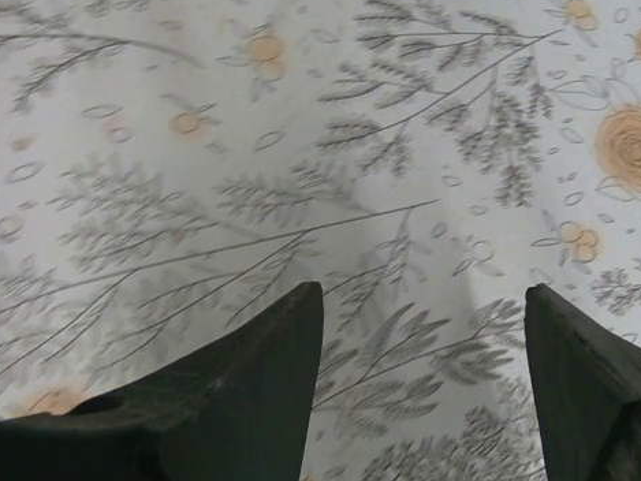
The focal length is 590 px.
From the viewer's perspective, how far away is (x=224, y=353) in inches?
4.04

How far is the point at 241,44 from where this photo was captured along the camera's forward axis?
232 millimetres

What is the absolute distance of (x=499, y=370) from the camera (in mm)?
199

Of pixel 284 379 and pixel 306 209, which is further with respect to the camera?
pixel 306 209

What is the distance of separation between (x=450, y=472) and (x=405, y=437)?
0.018 metres

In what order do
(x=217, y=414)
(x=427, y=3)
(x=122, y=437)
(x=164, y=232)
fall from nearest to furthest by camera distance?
(x=122, y=437)
(x=217, y=414)
(x=164, y=232)
(x=427, y=3)

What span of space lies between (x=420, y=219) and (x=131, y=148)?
0.103 metres

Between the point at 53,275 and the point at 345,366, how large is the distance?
0.097 meters

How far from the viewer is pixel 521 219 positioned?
215 millimetres

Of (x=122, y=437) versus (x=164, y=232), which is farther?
(x=164, y=232)

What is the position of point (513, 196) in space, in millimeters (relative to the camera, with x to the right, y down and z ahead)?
(73, -17, 218)

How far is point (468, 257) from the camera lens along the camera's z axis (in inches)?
8.28

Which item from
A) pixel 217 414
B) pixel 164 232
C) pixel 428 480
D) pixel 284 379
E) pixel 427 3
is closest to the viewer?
pixel 217 414

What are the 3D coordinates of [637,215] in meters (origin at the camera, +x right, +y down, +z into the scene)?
(0.125, -0.010, 0.218)

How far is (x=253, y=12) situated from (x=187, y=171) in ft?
0.231

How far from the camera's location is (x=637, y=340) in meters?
0.203

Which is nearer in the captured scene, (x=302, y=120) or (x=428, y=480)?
(x=428, y=480)

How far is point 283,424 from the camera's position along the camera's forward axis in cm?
11.2

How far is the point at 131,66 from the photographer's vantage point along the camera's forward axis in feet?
0.745

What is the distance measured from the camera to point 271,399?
103 millimetres

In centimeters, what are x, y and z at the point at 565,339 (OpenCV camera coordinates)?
(4.4, 1.8, 10.1)

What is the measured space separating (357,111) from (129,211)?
8.7cm

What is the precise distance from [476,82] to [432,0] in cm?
4.1
